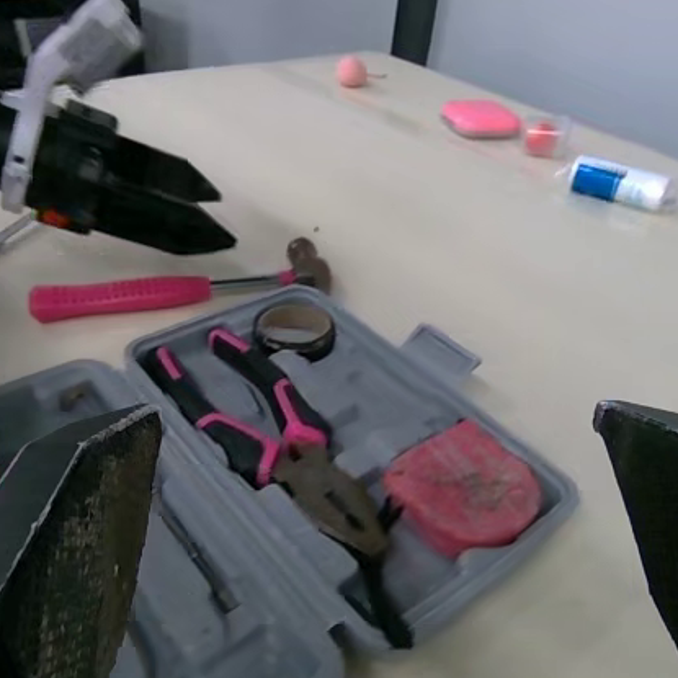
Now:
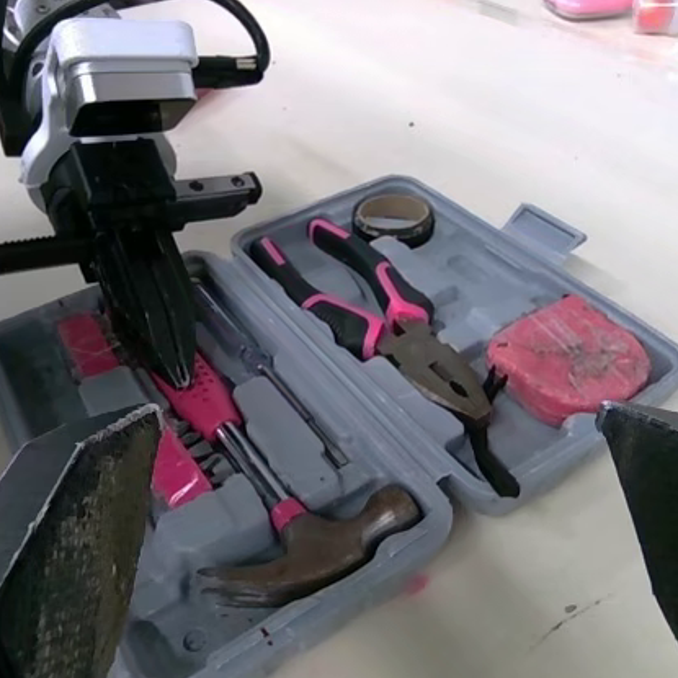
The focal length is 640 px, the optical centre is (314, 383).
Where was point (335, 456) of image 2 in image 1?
[223, 599]
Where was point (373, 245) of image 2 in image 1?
[273, 360]
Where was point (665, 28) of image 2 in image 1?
[549, 152]
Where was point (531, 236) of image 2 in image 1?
[429, 356]
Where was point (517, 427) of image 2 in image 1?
[412, 562]
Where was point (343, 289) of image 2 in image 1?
[240, 407]
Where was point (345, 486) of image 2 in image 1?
[232, 634]
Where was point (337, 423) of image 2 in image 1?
[226, 561]
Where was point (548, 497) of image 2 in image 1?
[442, 642]
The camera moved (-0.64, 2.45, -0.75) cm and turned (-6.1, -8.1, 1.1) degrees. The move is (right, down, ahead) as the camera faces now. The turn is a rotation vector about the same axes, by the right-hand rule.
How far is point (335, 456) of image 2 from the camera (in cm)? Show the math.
Same point in image 1: (223, 599)
Lens distortion: small
Corrected for the turn = (223, 599) rotated by (6.1, 8.1, -1.1) degrees = (319, 525)
Shift in y = 525 − 456 = 69 px
Pixels from centre = 525 − 383 = 142 px
Depth = (focal length × move down − pixels from centre × move ahead) / shift = (640 × 2.45 − 142 × (-0.75)) / 69 = (1568 − (-106.5)) / 69 = 1674.5 / 69 = 24.3 cm
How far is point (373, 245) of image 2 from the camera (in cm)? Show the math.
Same point in image 1: (273, 360)
Lens distortion: small
Corrected for the turn = (273, 360) rotated by (6.1, 8.1, -1.1) degrees = (363, 291)
Shift in y = 291 − 245 = 46 px
Pixels from centre = 291 − 383 = -92 px
Depth = (focal length × move down − pixels from centre × move ahead) / shift = (640 × 2.45 − (-92) × (-0.75)) / 46 = (1568 − 69) / 46 = 1499 / 46 = 32.6 cm
